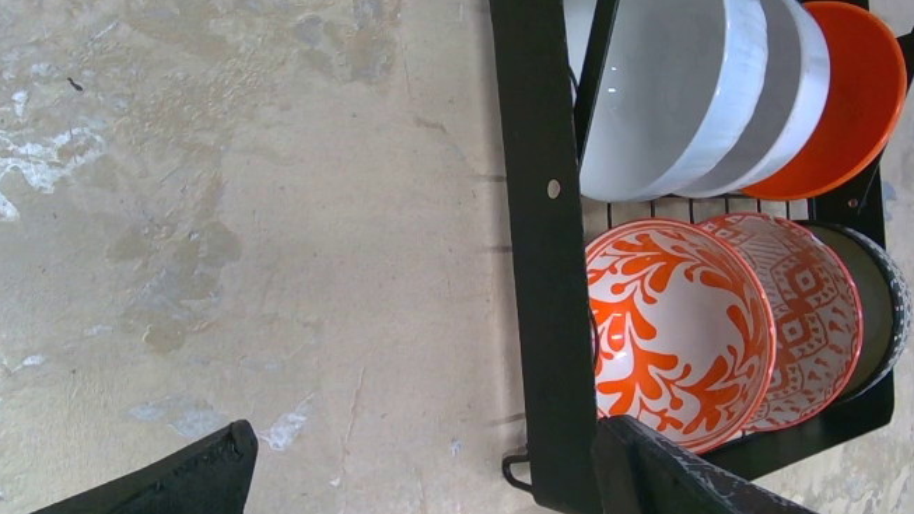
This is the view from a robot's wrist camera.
fingertips to the orange bowl at pixel (867, 84) (centimetres) ... 34.1
TCP to the dish rack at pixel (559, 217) along tool axis (centimetres) ... 13.4
the dish rack lateral offset from the fingertips (centimetres; positive means right) ... +4.9
